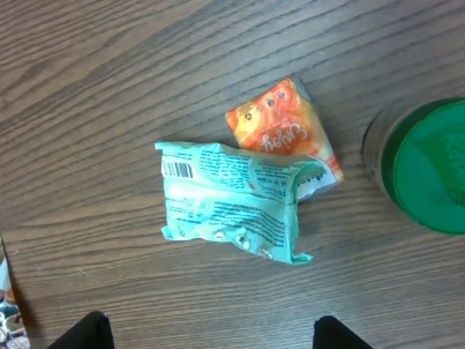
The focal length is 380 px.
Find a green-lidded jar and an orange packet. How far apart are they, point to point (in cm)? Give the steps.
Green-lidded jar: pixel (462, 163), depth ≈ 17.6 cm
Orange packet: pixel (282, 126), depth ≈ 24.0 cm
Gap in the image plane ≈ 8.1 cm
Depth gap = 24.0 - 17.6 = 6.4 cm
Total distance = √(gap in the image plane² + depth gap²) = √(8.1² + 6.4²) = 10.3 cm
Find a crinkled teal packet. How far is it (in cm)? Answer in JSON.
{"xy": [231, 198], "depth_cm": 25.0}
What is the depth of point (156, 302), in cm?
32.6
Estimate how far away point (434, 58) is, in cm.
24.0
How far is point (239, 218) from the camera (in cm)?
25.2
